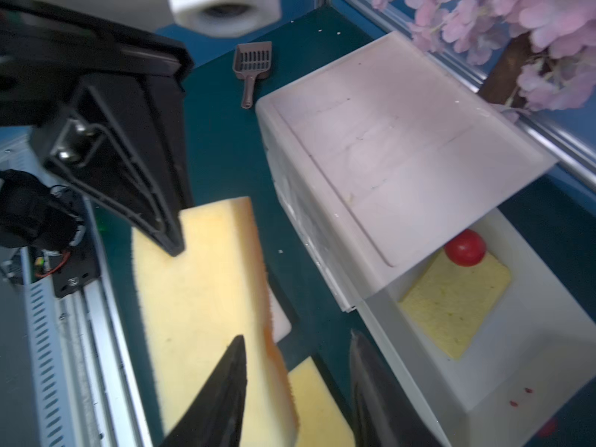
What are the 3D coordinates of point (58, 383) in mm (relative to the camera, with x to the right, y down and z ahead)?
(-355, 220, 372)

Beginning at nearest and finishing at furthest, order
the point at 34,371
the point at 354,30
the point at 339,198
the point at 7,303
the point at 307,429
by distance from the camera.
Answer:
the point at 339,198 < the point at 307,429 < the point at 34,371 < the point at 7,303 < the point at 354,30

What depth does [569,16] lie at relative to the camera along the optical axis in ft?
0.532

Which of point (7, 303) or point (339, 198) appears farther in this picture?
point (7, 303)

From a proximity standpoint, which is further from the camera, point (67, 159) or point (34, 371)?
point (34, 371)

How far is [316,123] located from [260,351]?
0.640 feet

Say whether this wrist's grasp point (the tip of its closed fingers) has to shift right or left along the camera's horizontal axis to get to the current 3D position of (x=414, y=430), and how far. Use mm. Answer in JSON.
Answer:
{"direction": "right", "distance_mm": 28}

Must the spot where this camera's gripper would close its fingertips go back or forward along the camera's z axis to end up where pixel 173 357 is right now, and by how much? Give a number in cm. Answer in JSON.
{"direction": "forward", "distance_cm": 3.2}

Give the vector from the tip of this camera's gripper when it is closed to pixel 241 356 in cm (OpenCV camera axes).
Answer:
(-1.8, -0.4, -1.0)

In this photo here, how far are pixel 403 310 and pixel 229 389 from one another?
288 millimetres

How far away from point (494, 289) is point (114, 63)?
40.0cm

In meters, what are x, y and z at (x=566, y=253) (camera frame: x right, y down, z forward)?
(0.428, 0.044, 0.411)

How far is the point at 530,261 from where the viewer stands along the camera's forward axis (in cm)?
29.0

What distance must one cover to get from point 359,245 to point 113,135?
0.539 feet

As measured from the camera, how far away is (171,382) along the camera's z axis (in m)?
0.130

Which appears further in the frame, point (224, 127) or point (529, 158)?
point (224, 127)

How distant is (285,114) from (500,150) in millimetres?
198

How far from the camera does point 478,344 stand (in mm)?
322

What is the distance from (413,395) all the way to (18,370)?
557 millimetres

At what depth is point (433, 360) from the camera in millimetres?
315

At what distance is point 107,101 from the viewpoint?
0.103 meters

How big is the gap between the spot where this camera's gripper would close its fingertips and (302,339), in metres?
0.302

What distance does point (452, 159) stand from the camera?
0.222 meters

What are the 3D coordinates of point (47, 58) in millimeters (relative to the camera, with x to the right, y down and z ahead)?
(-91, -56, 86)

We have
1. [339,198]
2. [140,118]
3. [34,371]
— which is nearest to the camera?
[140,118]

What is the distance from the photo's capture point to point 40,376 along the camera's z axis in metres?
0.376

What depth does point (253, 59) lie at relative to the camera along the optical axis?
0.596m
